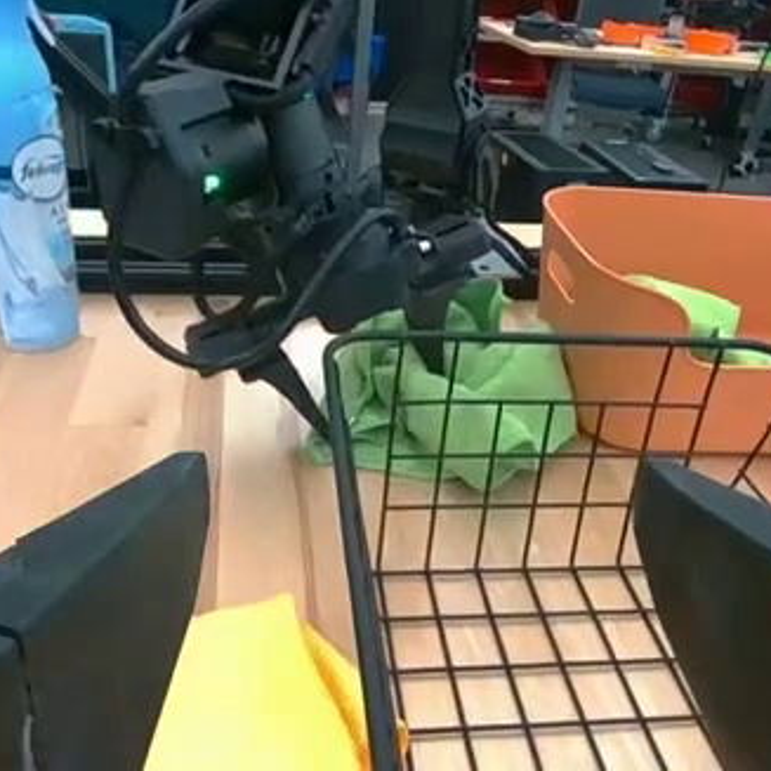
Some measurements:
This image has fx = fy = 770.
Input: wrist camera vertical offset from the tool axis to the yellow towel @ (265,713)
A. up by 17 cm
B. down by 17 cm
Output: B. down by 17 cm
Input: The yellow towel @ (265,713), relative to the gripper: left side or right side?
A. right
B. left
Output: B. left
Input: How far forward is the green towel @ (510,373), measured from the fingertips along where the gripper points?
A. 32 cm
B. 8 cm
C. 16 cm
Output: A. 32 cm
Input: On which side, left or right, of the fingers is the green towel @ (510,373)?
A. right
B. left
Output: A. right
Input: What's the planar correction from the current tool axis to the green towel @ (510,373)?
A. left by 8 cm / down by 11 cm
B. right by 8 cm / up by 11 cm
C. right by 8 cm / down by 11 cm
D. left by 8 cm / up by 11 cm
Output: C. right by 8 cm / down by 11 cm
